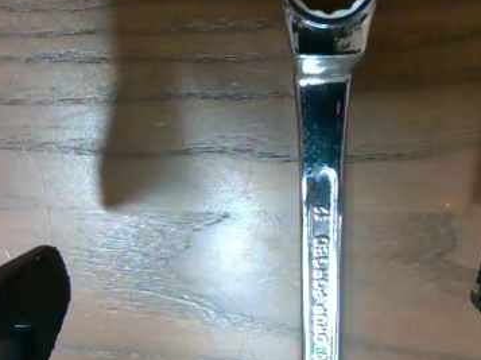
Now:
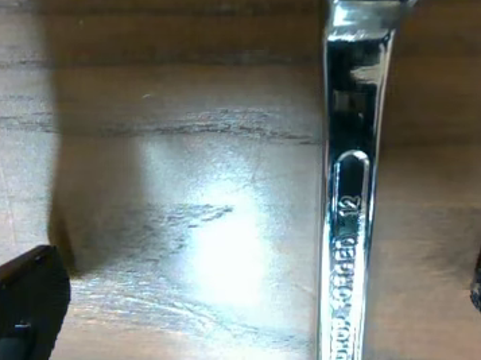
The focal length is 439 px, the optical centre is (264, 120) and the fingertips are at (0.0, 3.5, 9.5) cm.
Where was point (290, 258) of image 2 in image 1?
[278, 256]
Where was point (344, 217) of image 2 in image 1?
[318, 221]
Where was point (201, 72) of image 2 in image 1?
[201, 106]
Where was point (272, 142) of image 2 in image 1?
[260, 160]
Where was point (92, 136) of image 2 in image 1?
[114, 157]
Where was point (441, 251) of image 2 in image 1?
[404, 249]
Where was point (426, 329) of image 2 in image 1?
[397, 317]
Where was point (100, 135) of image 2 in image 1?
[121, 156]
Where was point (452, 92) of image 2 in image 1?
[402, 119]
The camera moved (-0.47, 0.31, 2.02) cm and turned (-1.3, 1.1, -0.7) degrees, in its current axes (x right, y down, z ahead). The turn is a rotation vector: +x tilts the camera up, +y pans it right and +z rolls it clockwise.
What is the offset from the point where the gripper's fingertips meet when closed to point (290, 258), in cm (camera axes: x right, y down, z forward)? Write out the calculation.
In image 1: (278, 256)
Lens distortion: small
Without the rotation = (278, 256) rotated by (1.3, -1.1, 0.7) degrees = (268, 245)
Shift in x = 268 - 290 = -22 px
Pixels from centre = 268 - 264 = 4 px
Depth = (focal length · move right - pixels from centre · move ahead) / shift = (439 · (-0.47) - 4 · 2.02) / (-22) = (-206.33 - 8.08) / (-22) = -214.41 / (-22) = 9.7 cm
Right of the camera = (x - centre x) · depth / focal length = (290 - 264) · 9.7 / 439 = 0.6 cm
Down from the camera = (y - centre y) · depth / focal length = (258 - 120) · 9.7 / 439 = 3.0 cm
Offset = (right, down, depth) - fingertips = (0.6, 3.0, 9.7) - (0.0, 3.5, 9.5) = (0.6, -0.5, 0.2) cm
Would closing now pinch that exact spot? yes
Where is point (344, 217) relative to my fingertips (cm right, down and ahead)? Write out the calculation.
In image 1: (318, 221)
Lens distortion: small
Without the rotation = (318, 221) rotated by (1.3, -1.1, 0.7) degrees = (308, 211)
Shift in x = 308 - 344 = -36 px
Pixels from centre = 308 - 264 = 44 px
Depth = (focal length · move right - pixels from centre · move ahead) / shift = (439 · (-0.47) - 44 · 2.02) / (-36) = (-206.33 - 88.88) / (-36) = -295.21 / (-36) = 8.2 cm
Right of the camera = (x - centre x) · depth / focal length = (344 - 264) · 8.2 / 439 = 1.5 cm
Down from the camera = (y - centre y) · depth / focal length = (217 - 120) · 8.2 / 439 = 1.8 cm
Offset = (right, down, depth) - fingertips = (1.5, 1.8, 8.2) - (0.0, 3.5, 9.5) = (1.5, -1.7, -1.3) cm
Would closing now pinch that exact spot? no
